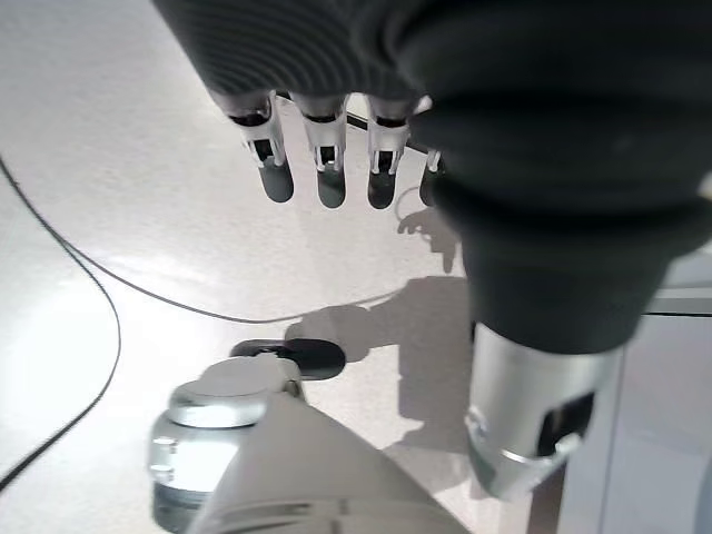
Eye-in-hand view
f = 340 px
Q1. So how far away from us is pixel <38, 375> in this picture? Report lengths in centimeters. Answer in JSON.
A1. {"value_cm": 51.9}

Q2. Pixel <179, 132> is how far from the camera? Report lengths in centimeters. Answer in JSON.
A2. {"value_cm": 61.1}

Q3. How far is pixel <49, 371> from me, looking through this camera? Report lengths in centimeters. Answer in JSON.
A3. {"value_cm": 52.3}

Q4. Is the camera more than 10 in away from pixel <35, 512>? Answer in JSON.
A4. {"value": true}

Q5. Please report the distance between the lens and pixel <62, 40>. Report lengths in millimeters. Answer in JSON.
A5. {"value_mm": 583}

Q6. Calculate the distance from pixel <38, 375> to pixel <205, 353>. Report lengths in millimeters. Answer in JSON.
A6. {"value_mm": 233}

